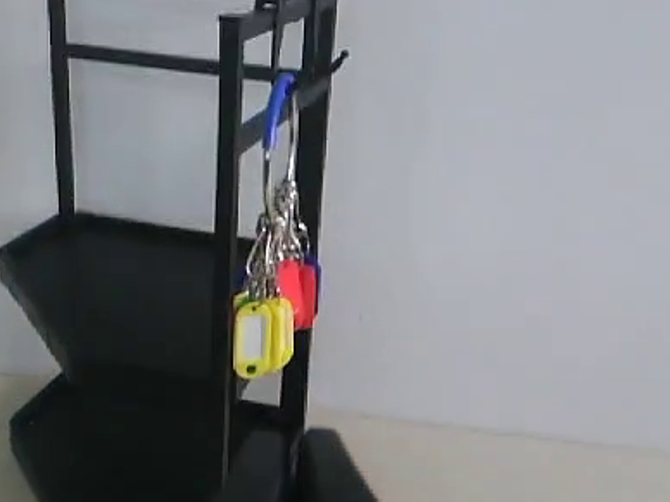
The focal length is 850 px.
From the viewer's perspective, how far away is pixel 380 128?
2.287ft

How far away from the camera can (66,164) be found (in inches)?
28.13

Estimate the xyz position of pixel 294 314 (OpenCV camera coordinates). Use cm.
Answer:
(-2.5, 3.9, 52.3)

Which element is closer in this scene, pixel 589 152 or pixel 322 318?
pixel 589 152

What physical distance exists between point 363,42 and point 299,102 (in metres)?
0.13

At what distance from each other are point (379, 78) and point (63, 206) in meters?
0.29

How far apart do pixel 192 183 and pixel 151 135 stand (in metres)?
0.05

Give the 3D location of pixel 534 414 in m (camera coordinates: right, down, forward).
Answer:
(0.181, 0.149, 0.781)

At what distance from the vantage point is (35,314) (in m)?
0.57

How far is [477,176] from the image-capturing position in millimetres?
704

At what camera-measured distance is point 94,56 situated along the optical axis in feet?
2.24

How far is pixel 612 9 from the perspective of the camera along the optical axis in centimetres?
64.6

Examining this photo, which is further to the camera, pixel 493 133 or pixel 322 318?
pixel 322 318

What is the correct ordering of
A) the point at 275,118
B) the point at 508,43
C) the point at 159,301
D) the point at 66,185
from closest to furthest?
the point at 275,118
the point at 159,301
the point at 508,43
the point at 66,185

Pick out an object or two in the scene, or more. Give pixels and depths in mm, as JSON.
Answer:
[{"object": "rack", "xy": [123, 335], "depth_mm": 542}]

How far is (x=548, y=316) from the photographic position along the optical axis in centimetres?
74.4

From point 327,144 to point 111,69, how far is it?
0.19 meters

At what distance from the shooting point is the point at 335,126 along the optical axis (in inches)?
27.57
